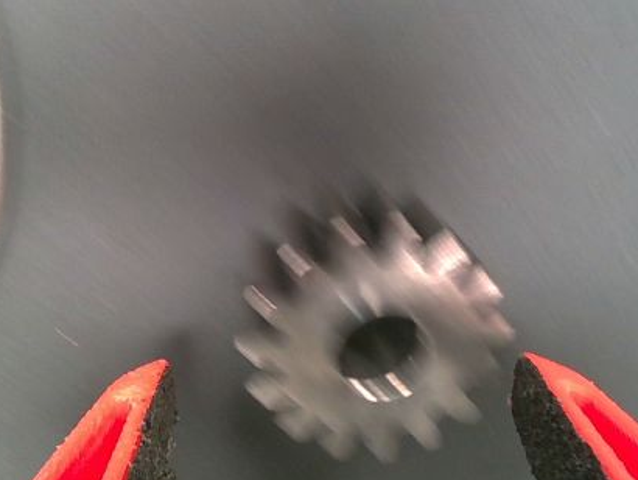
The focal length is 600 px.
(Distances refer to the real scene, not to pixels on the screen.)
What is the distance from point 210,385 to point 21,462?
1.74 inches

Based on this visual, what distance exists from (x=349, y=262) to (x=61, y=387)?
62mm

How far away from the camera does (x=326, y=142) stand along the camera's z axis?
0.342 ft

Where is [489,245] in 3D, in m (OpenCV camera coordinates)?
(0.032, 0.001, 0.116)

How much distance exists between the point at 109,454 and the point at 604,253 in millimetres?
98

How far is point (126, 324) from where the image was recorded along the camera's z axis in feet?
0.37

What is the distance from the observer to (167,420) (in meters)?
0.09

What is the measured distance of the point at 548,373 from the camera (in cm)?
8.7

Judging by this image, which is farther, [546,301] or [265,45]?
[546,301]

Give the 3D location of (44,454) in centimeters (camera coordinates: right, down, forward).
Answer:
(-5.7, 4.5, 12.3)

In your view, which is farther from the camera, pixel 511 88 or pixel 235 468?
pixel 235 468

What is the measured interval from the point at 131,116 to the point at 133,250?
24mm

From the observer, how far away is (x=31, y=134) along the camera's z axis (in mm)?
97

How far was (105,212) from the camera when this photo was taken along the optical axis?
4.11 inches

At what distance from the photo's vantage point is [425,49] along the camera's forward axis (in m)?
0.10

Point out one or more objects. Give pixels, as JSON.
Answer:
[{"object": "loose gear", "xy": [375, 337]}]

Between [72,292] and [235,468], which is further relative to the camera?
[235,468]

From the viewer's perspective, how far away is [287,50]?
9.8 cm
